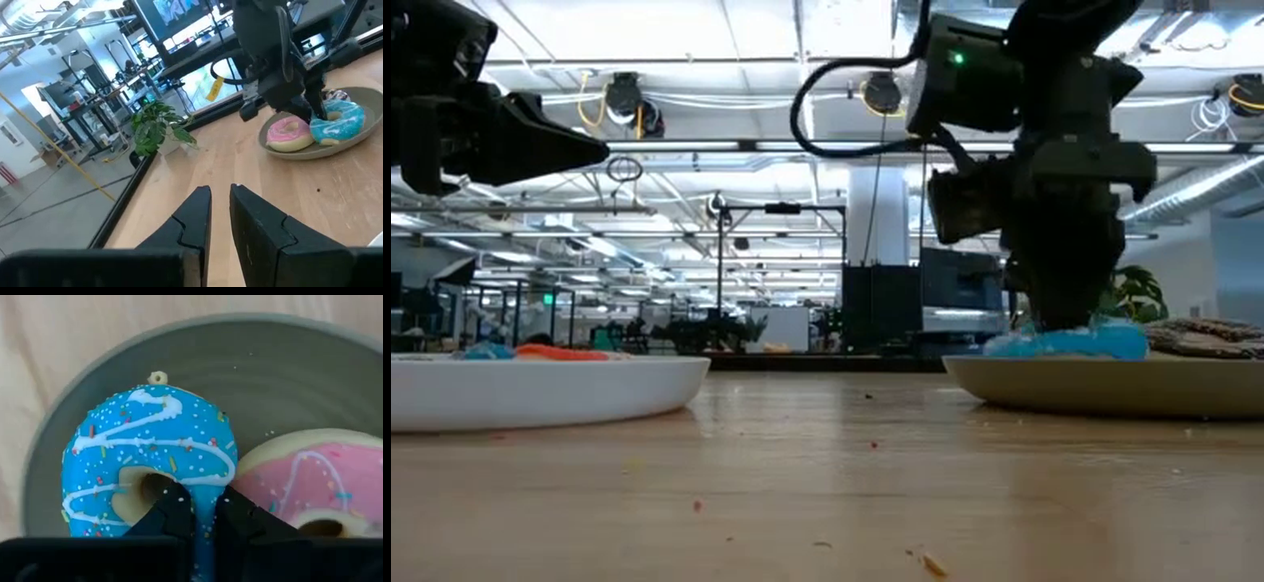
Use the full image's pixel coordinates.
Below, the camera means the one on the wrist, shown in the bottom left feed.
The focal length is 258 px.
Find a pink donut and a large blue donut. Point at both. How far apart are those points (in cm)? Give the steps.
Pink donut: pixel (329, 483), depth ≈ 8.7 cm
Large blue donut: pixel (146, 454), depth ≈ 8.8 cm
Difference in the image plane ≈ 6.3 cm
Depth difference = 8.8 − 8.7 = 0.1 cm
Total distance = √(difference in the image plane² + depth difference²) = √(6.3² + 0.1²) = 6.3 cm
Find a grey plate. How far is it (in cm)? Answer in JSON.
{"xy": [298, 375], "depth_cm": 10.9}
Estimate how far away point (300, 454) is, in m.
0.092
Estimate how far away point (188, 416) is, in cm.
8.5
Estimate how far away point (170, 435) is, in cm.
8.5
